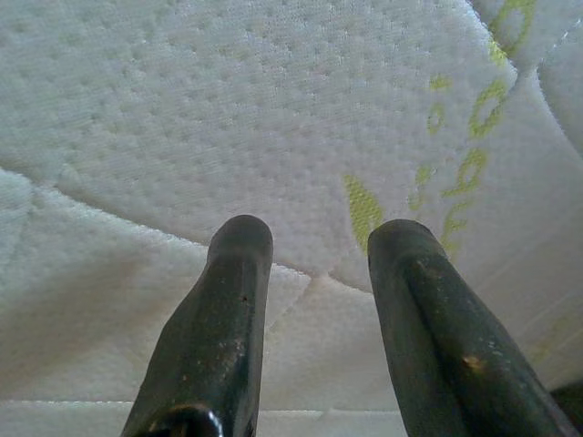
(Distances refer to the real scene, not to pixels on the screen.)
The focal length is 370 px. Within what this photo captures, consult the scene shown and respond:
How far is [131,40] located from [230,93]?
0.027 meters

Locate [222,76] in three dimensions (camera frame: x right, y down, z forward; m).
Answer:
(-0.020, -0.038, 0.101)

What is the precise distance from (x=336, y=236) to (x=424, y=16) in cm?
8.0

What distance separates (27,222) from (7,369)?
6.9 centimetres

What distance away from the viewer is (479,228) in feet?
0.573

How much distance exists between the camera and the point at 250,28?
97 millimetres

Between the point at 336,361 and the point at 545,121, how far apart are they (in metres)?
0.153

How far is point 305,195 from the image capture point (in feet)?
0.439

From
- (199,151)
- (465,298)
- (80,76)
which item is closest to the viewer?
(465,298)

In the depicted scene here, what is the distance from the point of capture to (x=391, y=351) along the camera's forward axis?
8.1 centimetres

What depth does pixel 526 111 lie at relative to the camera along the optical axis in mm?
144

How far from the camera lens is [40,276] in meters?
0.113

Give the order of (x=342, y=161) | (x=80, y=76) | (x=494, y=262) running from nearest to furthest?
1. (x=80, y=76)
2. (x=342, y=161)
3. (x=494, y=262)

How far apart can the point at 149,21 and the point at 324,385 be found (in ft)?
0.670

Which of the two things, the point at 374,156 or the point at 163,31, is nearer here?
the point at 163,31

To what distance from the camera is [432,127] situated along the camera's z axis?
13.5 centimetres

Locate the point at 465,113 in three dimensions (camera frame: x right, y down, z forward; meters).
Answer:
(0.062, -0.038, 0.136)

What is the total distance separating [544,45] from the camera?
0.129m

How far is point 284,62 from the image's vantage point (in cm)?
10.5

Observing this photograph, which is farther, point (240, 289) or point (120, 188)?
point (120, 188)

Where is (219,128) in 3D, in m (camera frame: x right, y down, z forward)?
(-0.023, -0.026, 0.109)

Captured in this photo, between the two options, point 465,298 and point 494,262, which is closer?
point 465,298

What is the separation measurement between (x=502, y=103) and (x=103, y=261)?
151 millimetres
